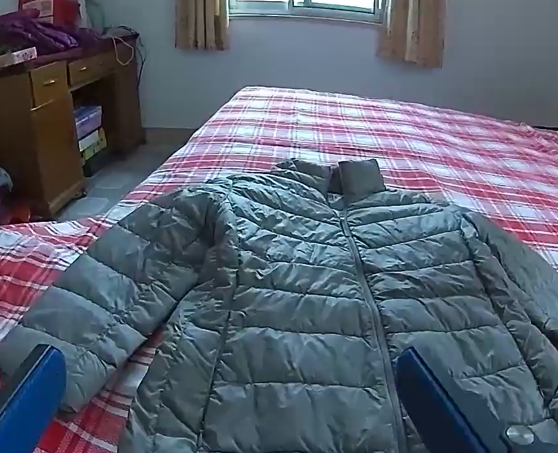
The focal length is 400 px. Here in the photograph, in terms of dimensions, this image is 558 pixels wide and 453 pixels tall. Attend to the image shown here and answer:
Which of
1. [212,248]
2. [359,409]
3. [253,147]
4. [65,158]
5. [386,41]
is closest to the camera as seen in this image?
[359,409]

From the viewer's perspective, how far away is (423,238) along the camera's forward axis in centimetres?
60.9

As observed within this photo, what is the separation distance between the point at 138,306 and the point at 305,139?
2.528ft

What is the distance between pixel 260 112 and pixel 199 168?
0.53 meters

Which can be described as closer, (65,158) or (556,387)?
(556,387)

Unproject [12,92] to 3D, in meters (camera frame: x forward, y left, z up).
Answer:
(1.383, 1.142, 0.598)

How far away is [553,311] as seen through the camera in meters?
0.49

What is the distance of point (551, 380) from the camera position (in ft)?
1.20

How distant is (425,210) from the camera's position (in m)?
0.68

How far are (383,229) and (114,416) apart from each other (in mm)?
479

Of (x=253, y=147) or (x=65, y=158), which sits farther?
(x=65, y=158)

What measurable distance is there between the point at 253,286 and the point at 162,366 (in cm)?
15.4

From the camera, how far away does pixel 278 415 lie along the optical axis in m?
0.34

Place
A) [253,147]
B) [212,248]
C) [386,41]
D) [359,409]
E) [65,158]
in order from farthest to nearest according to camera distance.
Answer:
[386,41] → [65,158] → [253,147] → [212,248] → [359,409]

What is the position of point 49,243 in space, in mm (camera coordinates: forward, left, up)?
(544, 354, -26)

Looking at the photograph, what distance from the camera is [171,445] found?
0.965 ft

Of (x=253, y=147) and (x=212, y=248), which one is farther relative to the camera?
(x=253, y=147)

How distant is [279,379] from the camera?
0.37 metres

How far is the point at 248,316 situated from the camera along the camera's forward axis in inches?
17.00

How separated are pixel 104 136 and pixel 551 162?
2352 millimetres

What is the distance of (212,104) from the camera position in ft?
8.31

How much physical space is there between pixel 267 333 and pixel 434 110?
146.6cm

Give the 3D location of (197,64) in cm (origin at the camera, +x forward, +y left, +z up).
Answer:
(239.4, 50.9, 105.5)
